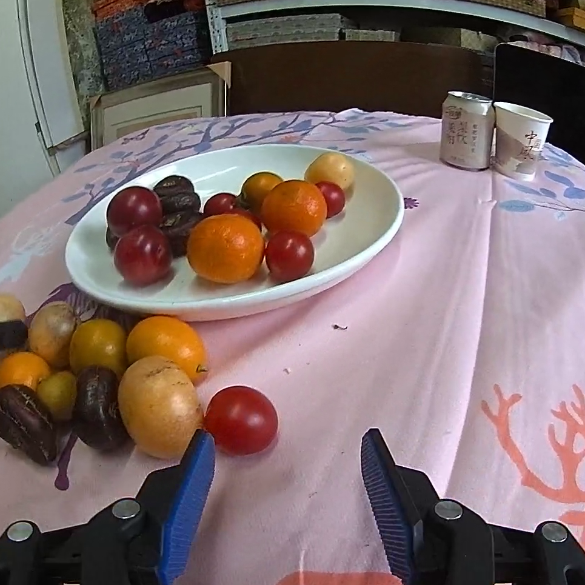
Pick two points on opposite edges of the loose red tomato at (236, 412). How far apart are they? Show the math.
Real size: about 3.1 cm
Edges: (221, 389), (261, 452)
Apparent size = sqrt((261 - 221)^2 + (452 - 389)^2) = 75 px
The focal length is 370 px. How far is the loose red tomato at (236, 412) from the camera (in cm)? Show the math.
Distance from the camera = focal length * real size / apparent size = 370 * 3.1 / 75 = 15.3 cm
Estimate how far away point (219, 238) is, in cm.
20.2
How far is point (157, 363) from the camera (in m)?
0.147
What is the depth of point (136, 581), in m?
0.061
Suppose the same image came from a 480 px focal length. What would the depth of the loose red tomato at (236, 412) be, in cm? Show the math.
Distance from the camera = focal length * real size / apparent size = 480 * 3.1 / 75 = 19.8 cm
